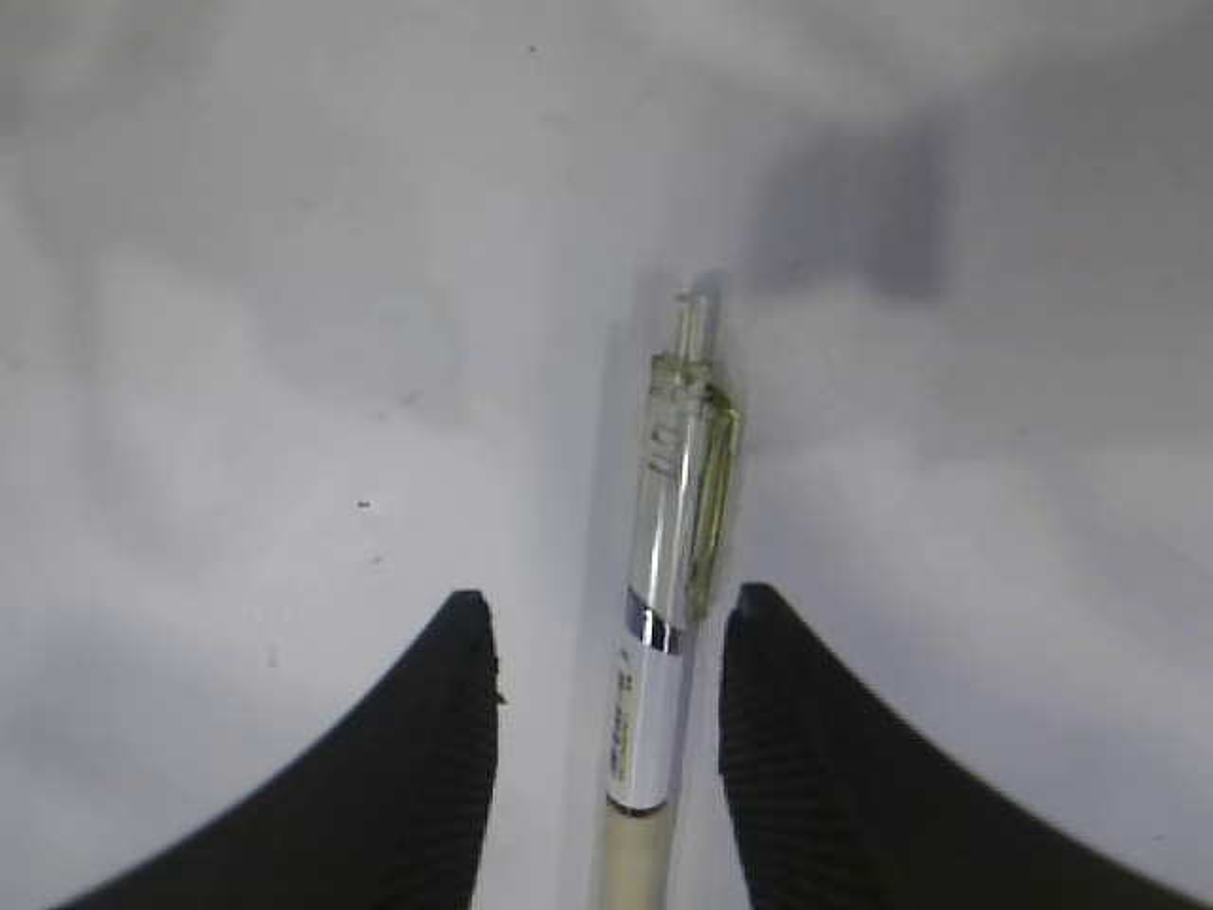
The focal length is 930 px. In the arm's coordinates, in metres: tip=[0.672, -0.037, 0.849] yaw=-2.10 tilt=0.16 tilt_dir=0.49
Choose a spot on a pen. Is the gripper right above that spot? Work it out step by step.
Pen: pixel (692, 427)
Going straight down, the gripper lands at: (630, 482)
Error right in the picture ≈ 0.010 m
Error up in the picture ≈ 0.011 m
Picture right, in the arm's axes = (cos(yaw), sin(yaw)) = (cos(-2.10), sin(-2.10)) = (-0.505, -0.863)
Picture up, in the arm's axes = (-sin(yaw), cos(yaw)) = (0.863, -0.505)
Move = error right × picture right + error up × picture up = 0.010 × (-0.505, -0.863) + 0.011 × (0.863, -0.505) = (0.004, -0.014) m
Target = tip + move = (0.672, -0.037) + (0.004, -0.014) = (0.676, -0.051) m
Distance to move = √(0.004² + (-0.014)²) = 0.015 m
Lined up (within 0.02 m)? 0.015 < 0.02, so yes
